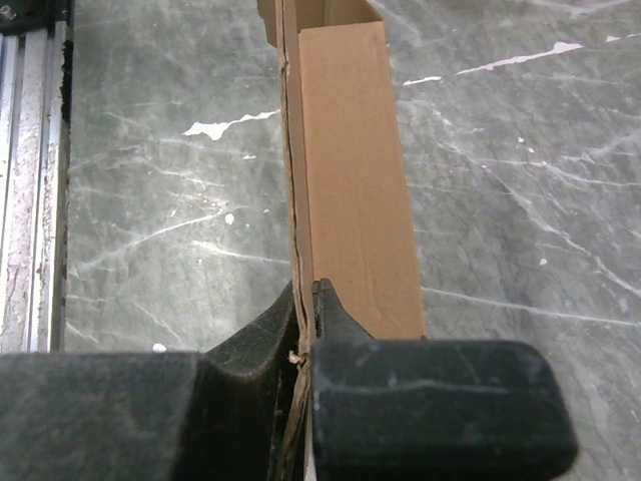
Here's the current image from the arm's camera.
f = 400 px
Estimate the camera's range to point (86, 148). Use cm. 33.4cm
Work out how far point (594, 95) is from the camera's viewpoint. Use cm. 29.6cm
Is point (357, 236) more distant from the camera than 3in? yes
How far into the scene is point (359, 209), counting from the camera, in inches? 6.7in
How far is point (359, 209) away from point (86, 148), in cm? 28.1cm
